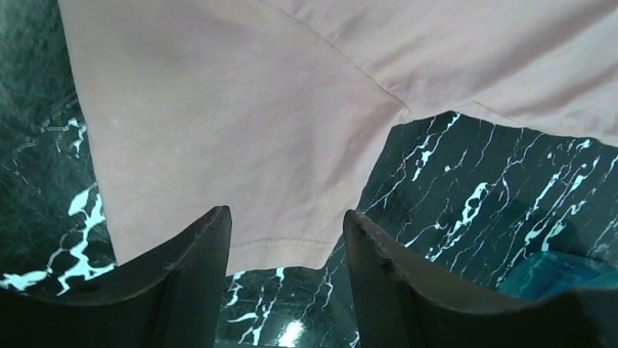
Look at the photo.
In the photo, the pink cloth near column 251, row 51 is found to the left of the gripper.
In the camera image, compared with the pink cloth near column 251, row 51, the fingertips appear lower.
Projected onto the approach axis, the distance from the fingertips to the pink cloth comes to 10 cm.
